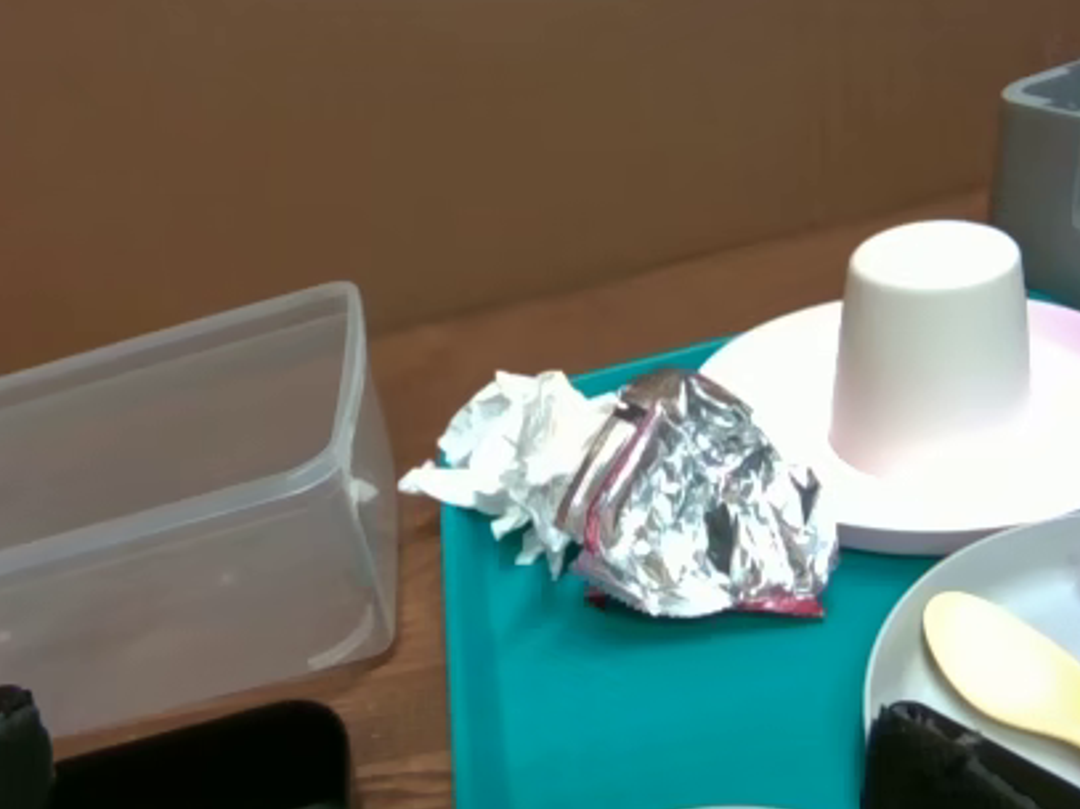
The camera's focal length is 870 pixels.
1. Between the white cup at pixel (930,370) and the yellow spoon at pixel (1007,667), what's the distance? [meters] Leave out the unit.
0.113
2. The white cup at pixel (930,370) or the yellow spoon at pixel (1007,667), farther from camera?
white cup
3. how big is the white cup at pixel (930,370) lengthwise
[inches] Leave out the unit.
3.7
